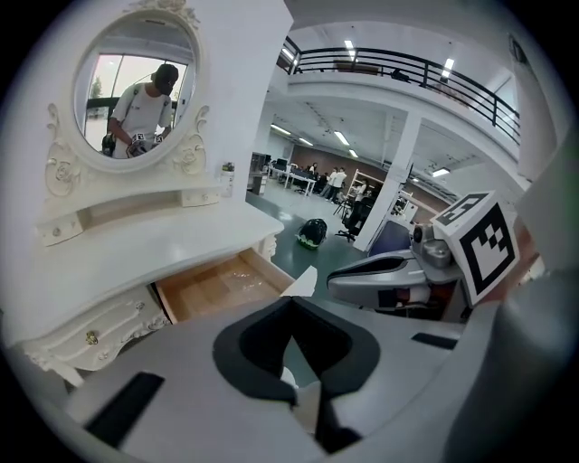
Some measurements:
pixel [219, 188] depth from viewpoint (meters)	0.5
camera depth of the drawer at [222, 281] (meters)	0.4
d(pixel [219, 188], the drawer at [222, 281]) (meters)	0.4
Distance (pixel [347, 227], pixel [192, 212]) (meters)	2.9
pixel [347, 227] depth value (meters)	2.8
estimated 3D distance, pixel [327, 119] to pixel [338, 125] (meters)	0.4
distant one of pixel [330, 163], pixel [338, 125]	pixel [330, 163]
